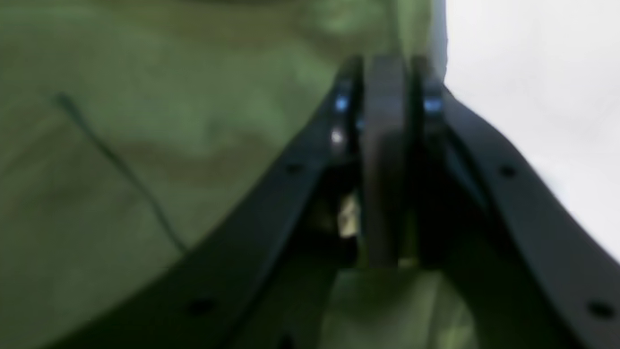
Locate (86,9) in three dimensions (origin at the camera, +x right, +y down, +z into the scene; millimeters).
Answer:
(-70, -53, 167)

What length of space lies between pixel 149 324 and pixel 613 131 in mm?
138

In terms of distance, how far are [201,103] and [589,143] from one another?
0.399 ft

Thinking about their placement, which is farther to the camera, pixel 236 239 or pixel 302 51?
pixel 302 51

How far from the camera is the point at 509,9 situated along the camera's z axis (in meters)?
0.140

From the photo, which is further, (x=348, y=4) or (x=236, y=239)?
(x=348, y=4)

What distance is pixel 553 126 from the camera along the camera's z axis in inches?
5.58

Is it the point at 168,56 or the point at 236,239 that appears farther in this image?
the point at 168,56

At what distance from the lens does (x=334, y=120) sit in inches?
3.69

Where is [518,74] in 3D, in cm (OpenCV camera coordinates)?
(6.4, -3.1, 14.2)

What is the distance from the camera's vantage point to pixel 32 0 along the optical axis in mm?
171

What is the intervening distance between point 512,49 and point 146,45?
0.115 m

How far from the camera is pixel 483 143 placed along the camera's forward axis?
0.083 m

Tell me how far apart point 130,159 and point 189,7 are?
0.052 m

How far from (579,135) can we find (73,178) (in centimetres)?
16.3

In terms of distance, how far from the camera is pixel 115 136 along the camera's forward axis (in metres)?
0.169

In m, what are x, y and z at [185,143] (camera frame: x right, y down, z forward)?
(-0.037, -0.010, 0.162)

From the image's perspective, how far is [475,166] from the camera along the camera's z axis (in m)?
0.079

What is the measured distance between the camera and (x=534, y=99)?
142mm

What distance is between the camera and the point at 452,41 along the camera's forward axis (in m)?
0.147
